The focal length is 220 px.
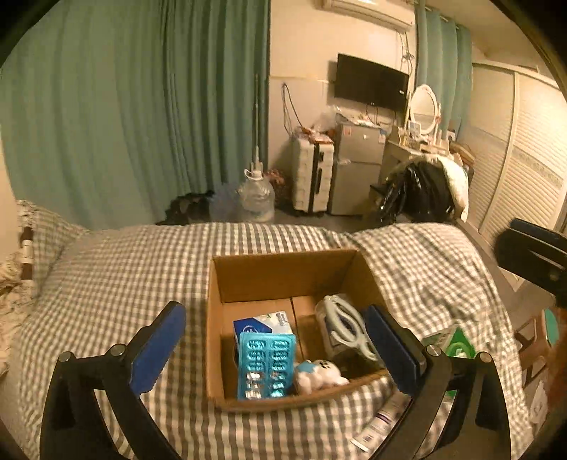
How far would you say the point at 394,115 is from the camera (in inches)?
63.56

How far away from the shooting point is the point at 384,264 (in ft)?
1.384

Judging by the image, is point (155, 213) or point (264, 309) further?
point (155, 213)

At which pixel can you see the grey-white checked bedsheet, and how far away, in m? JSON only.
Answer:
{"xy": [106, 283], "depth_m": 0.371}

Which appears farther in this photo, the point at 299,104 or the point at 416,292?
the point at 299,104

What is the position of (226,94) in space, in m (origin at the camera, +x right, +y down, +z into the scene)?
(-0.431, -1.304, 1.560)

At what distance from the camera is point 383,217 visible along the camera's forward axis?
109.0 centimetres

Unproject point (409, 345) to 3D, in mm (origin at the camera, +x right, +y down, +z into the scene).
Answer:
(53, 41, 68)

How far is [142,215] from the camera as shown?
52.21 inches

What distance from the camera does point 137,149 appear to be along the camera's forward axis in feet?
4.027

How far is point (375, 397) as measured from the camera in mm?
238

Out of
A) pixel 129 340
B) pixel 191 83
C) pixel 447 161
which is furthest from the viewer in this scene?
pixel 191 83

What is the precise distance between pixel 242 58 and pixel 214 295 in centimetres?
201.2

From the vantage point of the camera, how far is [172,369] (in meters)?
0.263

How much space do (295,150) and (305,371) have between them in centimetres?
167.4

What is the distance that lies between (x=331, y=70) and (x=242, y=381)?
2124mm

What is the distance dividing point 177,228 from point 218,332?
338 mm

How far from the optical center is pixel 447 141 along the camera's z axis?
1.611 m
